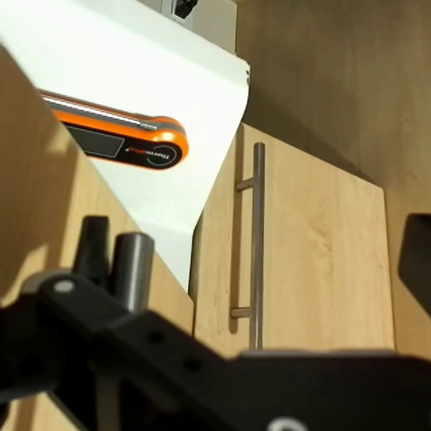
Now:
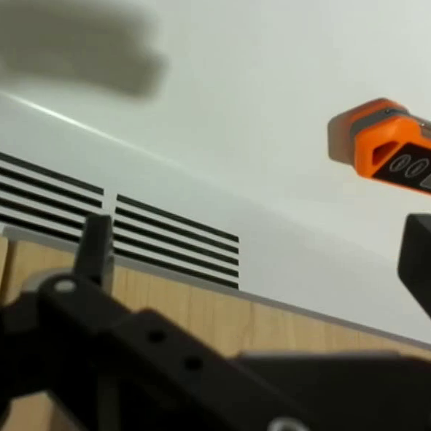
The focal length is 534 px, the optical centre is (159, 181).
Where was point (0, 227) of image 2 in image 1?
out of view
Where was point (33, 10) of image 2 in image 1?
out of view
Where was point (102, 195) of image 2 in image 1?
out of view
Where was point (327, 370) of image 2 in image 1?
on the gripper
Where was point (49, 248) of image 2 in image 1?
out of view
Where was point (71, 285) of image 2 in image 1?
on the gripper
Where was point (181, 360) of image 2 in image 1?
on the gripper
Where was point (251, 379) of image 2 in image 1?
on the gripper
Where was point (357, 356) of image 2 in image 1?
on the gripper
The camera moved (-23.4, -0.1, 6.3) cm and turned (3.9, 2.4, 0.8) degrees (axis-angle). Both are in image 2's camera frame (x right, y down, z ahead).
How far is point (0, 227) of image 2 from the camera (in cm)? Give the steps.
In image 1: out of view, so can't triangulate
Depth by eye ≈ 21.4 cm
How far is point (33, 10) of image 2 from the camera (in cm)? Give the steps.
In image 1: out of view, so can't triangulate
Depth by eye ≈ 21.0 cm
